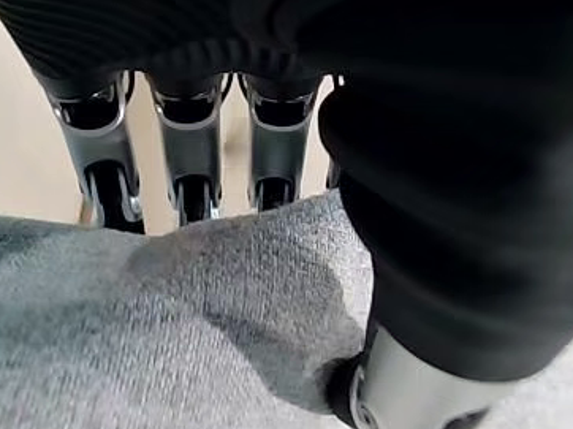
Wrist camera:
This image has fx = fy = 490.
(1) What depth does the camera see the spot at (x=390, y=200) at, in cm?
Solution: 6.6 centimeters
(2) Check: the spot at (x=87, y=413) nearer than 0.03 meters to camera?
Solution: No
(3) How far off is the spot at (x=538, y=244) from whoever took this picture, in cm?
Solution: 5.6 centimeters
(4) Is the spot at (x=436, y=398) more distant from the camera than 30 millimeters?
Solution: Yes
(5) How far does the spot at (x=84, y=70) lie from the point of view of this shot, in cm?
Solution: 10.0 centimeters
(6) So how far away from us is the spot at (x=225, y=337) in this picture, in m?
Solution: 0.091 meters
